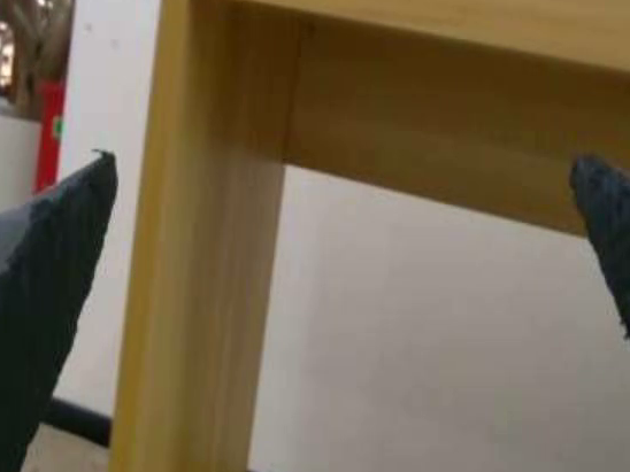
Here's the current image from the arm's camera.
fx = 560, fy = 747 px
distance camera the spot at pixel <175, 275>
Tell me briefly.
I'd say 0.534 meters.

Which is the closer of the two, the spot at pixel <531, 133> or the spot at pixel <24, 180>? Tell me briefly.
The spot at pixel <531, 133> is nearer.

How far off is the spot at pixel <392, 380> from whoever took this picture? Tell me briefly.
Somewhere near 1.093 meters.

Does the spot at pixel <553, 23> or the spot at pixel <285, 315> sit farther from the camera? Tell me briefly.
The more distant is the spot at pixel <285, 315>.

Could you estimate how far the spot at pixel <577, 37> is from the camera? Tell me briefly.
0.376 meters, roughly.

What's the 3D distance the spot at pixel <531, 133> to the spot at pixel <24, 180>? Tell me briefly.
Roughly 1.341 meters in a straight line.

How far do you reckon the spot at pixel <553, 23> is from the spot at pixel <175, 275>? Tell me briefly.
I get 0.363 meters.

